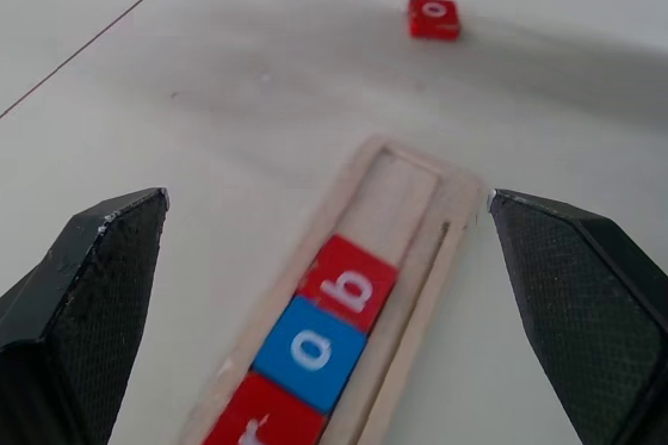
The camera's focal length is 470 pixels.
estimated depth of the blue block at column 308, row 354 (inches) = 6.5
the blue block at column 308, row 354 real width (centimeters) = 3.1
